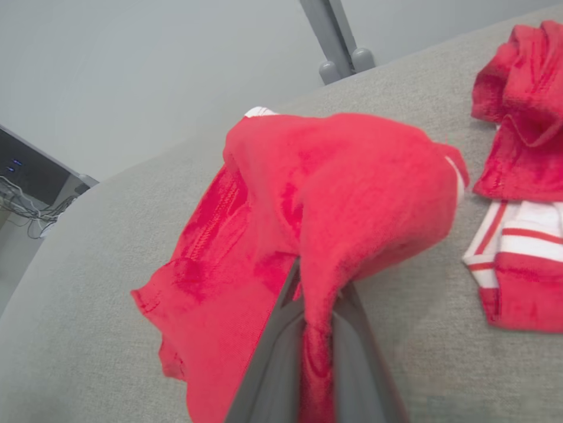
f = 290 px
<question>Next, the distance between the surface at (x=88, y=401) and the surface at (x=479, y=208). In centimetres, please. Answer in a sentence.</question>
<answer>A string stretched from the surface at (x=88, y=401) to the surface at (x=479, y=208) would measure 33.5 centimetres.</answer>
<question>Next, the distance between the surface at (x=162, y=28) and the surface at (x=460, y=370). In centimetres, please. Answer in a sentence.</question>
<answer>A string stretched from the surface at (x=162, y=28) to the surface at (x=460, y=370) would measure 74.6 centimetres.</answer>
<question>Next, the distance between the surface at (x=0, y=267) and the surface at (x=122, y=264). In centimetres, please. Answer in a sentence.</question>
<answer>A string stretched from the surface at (x=0, y=267) to the surface at (x=122, y=264) would measure 230.0 centimetres.</answer>
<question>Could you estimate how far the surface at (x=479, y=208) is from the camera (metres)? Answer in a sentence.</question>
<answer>The surface at (x=479, y=208) lies at roughly 0.153 metres from the camera.</answer>
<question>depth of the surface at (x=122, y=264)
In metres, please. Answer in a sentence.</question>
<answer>From the viewpoint of this photo, the surface at (x=122, y=264) is 0.330 metres away.</answer>
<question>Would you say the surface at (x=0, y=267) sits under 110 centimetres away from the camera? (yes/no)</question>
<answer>no</answer>
